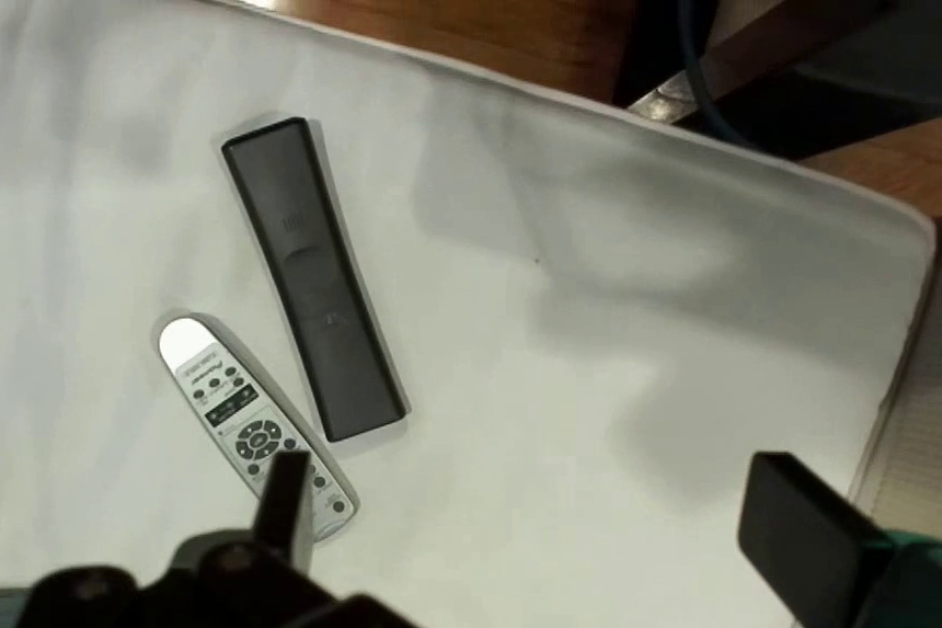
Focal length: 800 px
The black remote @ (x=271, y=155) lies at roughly 469 mm from the camera.
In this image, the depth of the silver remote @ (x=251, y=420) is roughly 507 mm.
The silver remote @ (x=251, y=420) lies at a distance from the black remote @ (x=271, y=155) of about 161 mm.
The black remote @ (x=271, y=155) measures 46 mm across.
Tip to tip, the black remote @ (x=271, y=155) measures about 189 mm.
